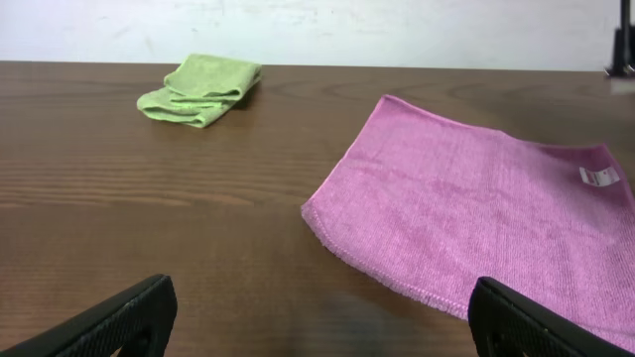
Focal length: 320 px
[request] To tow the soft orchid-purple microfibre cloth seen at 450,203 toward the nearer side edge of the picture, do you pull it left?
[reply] No
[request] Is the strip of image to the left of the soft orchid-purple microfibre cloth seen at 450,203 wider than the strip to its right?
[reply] Yes
